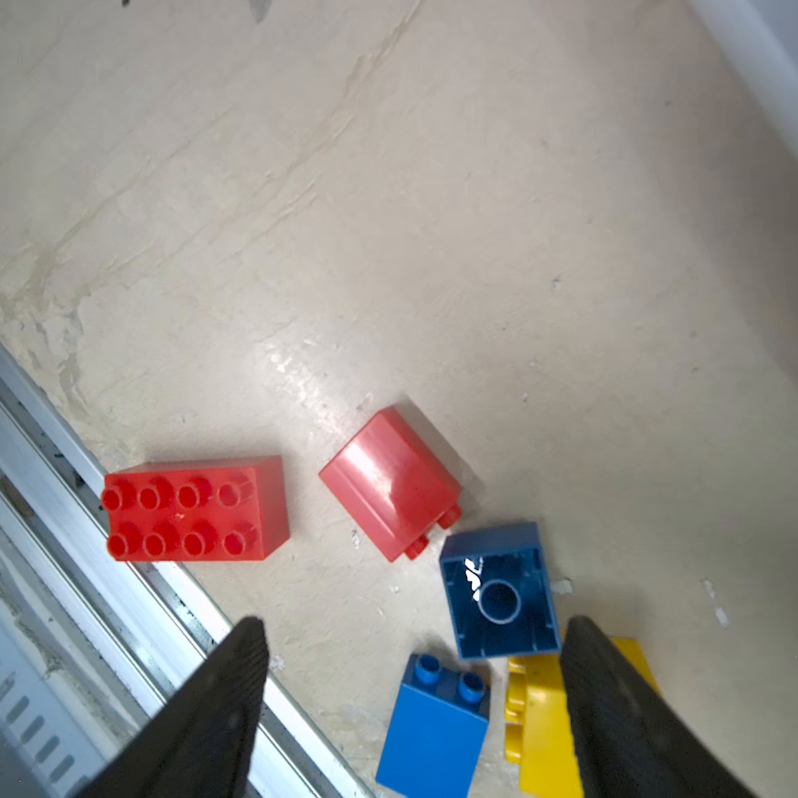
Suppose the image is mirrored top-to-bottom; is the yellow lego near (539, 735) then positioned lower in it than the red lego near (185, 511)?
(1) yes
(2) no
(2)
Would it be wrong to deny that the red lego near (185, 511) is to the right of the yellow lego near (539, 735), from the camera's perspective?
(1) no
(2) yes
(1)
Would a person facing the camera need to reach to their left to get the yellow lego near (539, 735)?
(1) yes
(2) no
(1)
